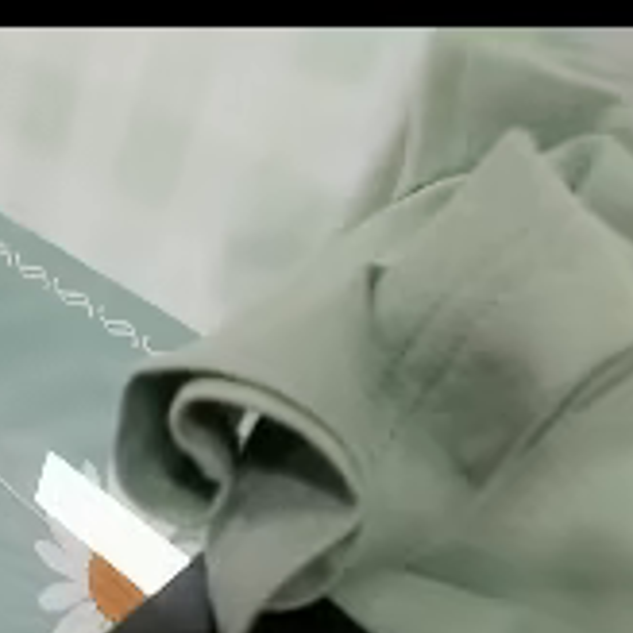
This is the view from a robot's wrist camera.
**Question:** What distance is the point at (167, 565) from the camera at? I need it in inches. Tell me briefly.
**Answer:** Roughly 15.6 in.

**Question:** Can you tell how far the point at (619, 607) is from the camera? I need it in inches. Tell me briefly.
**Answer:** The camera is 10.8 in from the point at (619, 607).

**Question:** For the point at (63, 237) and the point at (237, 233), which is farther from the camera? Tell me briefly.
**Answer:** Looks like the point at (63, 237).

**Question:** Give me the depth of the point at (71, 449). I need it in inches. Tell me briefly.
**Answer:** About 17.2 in from the camera.

